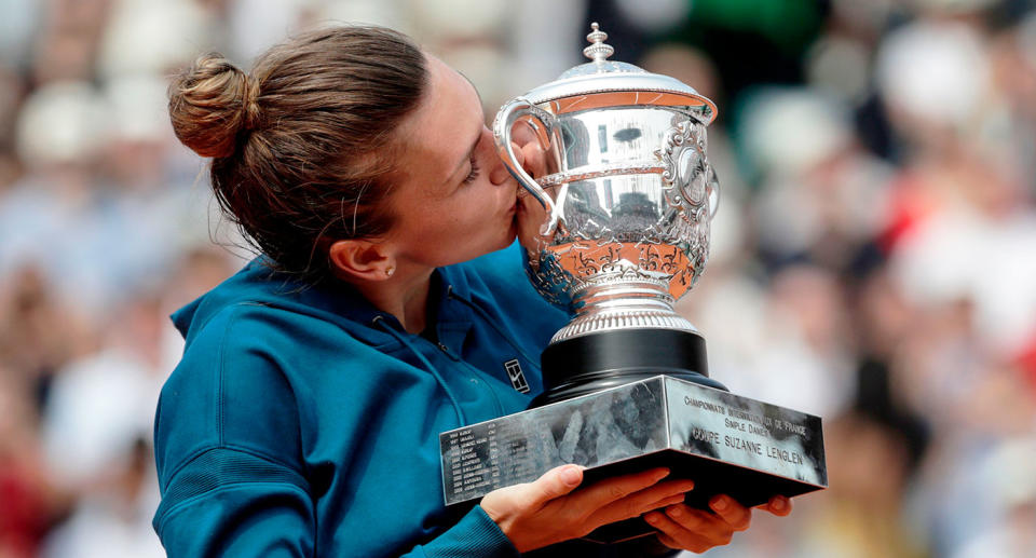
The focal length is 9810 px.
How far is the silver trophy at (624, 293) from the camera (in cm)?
641.7
